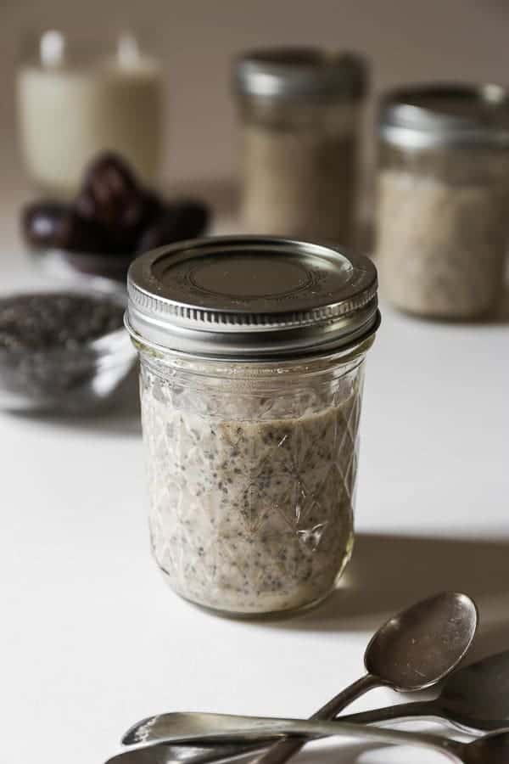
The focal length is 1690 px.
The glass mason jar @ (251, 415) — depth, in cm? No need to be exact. 50
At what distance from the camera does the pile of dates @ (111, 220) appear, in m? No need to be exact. 0.77
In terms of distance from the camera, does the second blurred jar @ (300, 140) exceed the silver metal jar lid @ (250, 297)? Yep.
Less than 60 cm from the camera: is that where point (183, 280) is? Yep.
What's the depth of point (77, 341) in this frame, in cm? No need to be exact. 63
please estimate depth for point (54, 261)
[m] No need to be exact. 0.76
